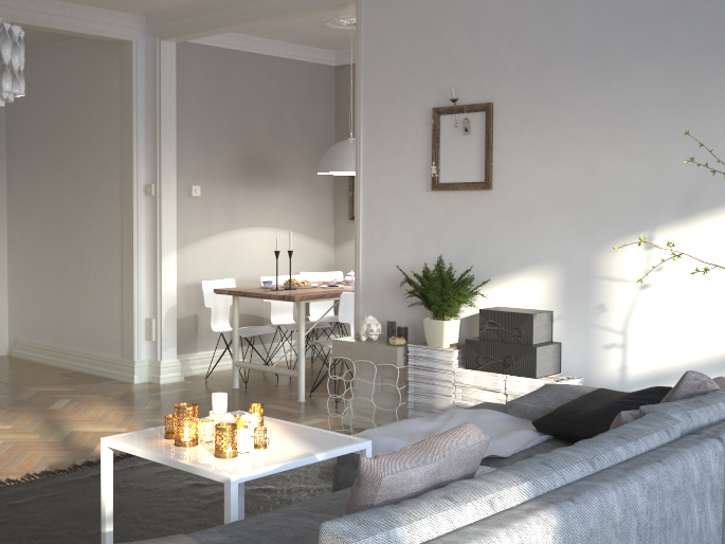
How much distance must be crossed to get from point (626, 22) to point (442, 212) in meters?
1.40

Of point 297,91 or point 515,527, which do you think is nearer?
point 515,527

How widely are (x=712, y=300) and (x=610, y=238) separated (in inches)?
22.3

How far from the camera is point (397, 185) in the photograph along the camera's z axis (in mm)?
5551

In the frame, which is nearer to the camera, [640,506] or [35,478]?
[640,506]

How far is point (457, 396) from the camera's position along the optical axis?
5.03 meters

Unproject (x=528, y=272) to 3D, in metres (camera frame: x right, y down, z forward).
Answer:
(0.87, 0.00, 5.01)

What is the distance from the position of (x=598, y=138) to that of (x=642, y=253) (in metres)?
0.61

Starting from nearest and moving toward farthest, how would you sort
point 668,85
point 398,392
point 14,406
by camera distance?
point 668,85, point 398,392, point 14,406

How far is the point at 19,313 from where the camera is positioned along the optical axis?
27.1 ft

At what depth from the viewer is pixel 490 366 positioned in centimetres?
489

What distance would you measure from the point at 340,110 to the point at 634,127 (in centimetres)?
440

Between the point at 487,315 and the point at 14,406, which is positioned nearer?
the point at 487,315

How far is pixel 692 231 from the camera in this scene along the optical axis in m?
4.44

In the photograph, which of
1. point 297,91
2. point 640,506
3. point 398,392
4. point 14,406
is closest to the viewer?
point 640,506

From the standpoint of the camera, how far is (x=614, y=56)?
4644 millimetres

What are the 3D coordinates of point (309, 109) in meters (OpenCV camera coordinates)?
(-0.48, -1.47, 8.45)

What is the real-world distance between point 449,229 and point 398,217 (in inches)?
14.5

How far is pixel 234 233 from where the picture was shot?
25.7ft

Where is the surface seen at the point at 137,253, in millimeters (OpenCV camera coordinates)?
(-1726, -141, 7084)

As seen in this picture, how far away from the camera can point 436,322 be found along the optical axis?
5095 mm

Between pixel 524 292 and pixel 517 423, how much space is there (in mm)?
1209

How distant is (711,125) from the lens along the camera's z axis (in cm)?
436
